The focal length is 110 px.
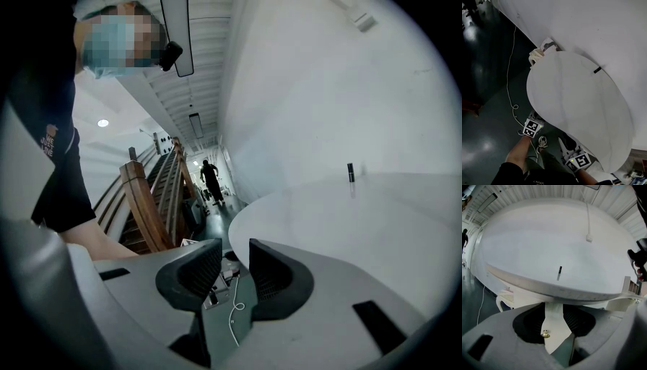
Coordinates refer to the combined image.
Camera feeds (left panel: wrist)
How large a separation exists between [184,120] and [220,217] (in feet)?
8.548

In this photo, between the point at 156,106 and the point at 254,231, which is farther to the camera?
the point at 156,106

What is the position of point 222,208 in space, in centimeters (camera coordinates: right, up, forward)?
(-34.9, -74.0, 345.5)

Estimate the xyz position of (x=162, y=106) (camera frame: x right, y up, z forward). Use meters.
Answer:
(-1.280, 1.457, 1.531)

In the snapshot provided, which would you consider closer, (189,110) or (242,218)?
(242,218)

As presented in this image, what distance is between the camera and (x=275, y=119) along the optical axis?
76.0 cm

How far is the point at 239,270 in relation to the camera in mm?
209

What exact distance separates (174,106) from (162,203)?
1.903m

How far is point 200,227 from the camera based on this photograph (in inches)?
85.54

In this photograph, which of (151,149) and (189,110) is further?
(151,149)

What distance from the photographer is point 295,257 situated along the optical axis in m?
0.065

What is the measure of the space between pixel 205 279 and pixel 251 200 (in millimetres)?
2341

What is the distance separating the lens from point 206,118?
2508 millimetres

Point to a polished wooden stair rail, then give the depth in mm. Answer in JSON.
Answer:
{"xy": [143, 203], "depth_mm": 711}

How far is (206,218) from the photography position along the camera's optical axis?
2915 mm

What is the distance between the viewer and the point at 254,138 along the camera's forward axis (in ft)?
4.063

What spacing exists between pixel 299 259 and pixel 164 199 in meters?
1.449

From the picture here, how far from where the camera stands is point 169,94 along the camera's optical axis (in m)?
1.394
